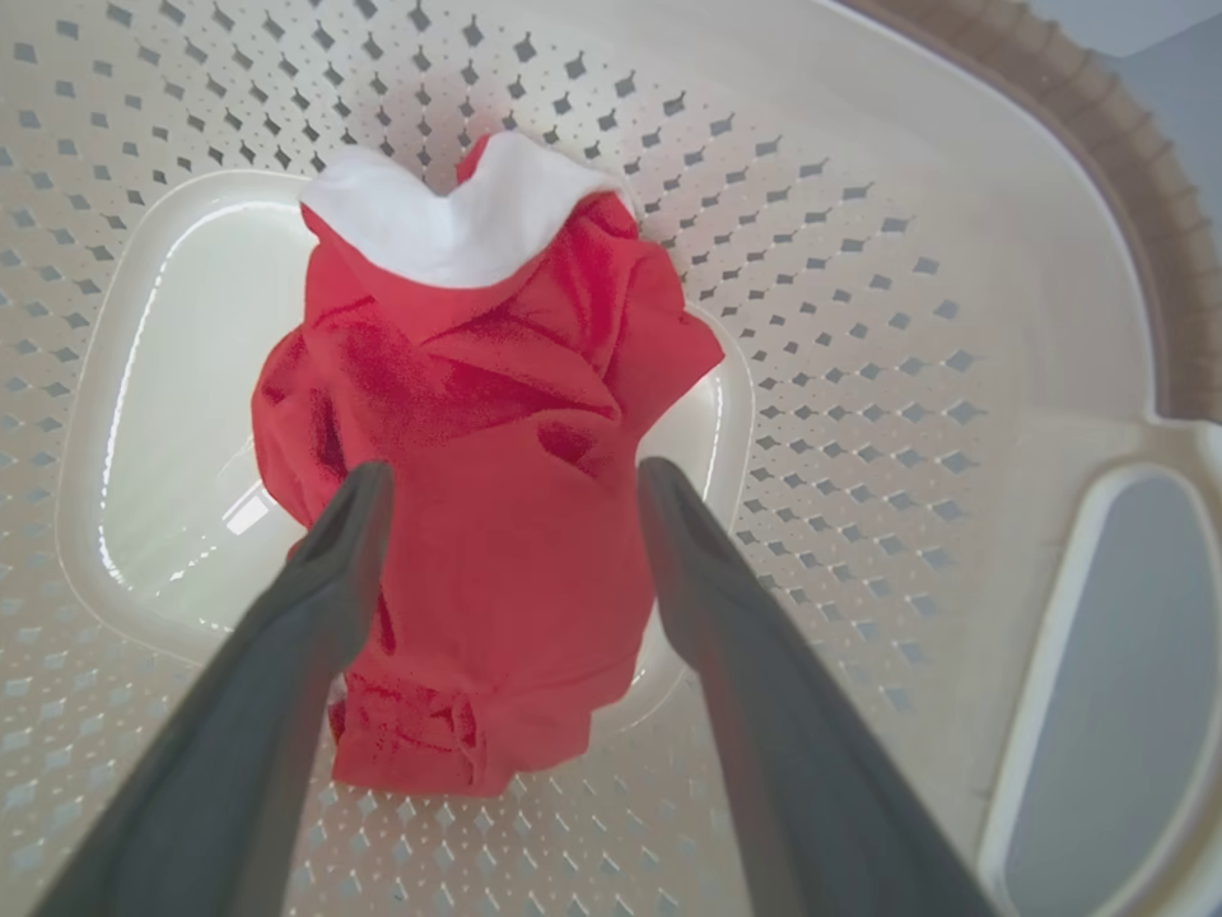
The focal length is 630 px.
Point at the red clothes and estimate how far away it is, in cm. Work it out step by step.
Position in the image: (481, 383)
Edge pixels: (389, 791), (543, 145)
Apparent span = √((543 - 389)² + (791 - 145)²) = 664 px
True span ≈ 20.7 cm
Distance from the camera = focal length × true span / apparent span = 630 × 20.7 / 664 = 19.6 cm
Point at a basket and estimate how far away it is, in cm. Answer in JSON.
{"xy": [990, 317], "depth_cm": 15.0}
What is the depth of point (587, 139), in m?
0.174
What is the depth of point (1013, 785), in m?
0.131
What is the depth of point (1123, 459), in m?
0.127
